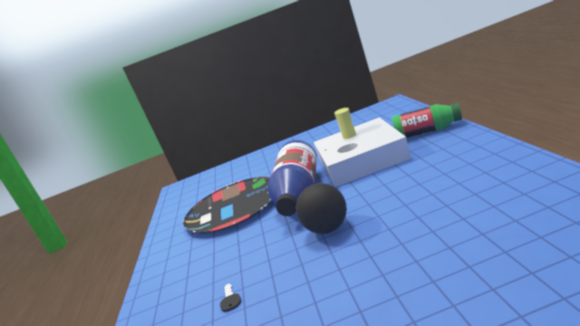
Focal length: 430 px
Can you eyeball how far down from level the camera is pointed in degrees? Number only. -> 20
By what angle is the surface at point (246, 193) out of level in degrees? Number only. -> 0
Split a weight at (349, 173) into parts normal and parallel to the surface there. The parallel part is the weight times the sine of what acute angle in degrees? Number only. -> 90
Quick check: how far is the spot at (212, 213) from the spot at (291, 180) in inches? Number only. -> 7.9
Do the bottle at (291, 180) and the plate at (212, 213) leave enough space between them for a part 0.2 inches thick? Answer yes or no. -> Yes
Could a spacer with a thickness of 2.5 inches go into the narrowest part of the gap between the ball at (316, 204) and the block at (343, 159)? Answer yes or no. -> Yes
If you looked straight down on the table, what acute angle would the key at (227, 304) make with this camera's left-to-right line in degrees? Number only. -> 78
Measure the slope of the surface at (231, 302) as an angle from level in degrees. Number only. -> 2
